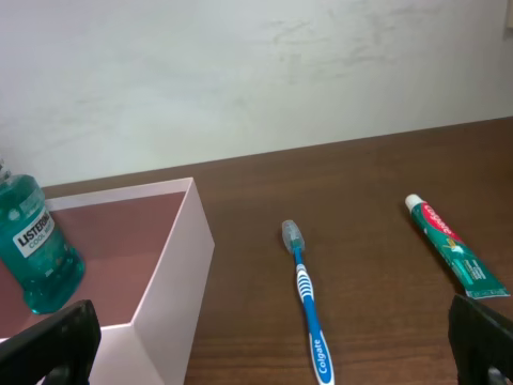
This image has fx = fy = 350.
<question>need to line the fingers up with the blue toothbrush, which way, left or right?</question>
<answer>Right</answer>
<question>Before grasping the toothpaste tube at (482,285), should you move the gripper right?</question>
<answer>Yep</answer>
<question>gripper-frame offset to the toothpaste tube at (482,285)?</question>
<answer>17.8 cm right, 11.6 cm down, 15.4 cm forward</answer>
